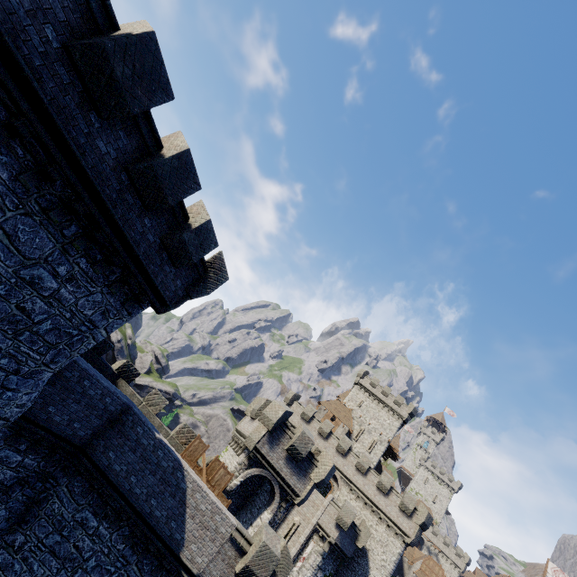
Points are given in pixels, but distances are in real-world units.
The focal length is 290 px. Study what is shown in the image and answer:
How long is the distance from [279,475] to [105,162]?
2116 cm

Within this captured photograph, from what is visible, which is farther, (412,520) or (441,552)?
(441,552)

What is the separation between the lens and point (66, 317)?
9.21 meters

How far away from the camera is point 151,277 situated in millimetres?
10211

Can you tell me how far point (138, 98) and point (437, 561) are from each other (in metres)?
104

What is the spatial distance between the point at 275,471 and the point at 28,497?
1346 cm

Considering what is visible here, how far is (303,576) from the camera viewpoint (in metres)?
27.6

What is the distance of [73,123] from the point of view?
6500 millimetres

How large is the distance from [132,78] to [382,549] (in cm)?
4387

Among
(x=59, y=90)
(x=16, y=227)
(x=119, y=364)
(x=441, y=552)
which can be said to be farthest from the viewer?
(x=441, y=552)

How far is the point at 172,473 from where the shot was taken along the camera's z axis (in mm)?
14672

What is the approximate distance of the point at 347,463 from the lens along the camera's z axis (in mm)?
36344

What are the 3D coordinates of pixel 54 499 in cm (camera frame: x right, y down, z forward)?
(-1076, 972, 1327)

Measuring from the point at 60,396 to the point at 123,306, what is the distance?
5590 millimetres

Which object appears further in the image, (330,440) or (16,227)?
(330,440)

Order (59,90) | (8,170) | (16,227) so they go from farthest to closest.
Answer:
(16,227)
(8,170)
(59,90)

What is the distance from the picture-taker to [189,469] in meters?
15.3

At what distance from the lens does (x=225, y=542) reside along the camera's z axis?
14.6m

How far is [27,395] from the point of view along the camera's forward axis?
9422 mm

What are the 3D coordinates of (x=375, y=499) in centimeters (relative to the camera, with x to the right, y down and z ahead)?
(1024, 2489, 3397)

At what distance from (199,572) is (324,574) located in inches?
867

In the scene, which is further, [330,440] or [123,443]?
[330,440]

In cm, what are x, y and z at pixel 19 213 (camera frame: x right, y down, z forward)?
(-652, -182, 698)
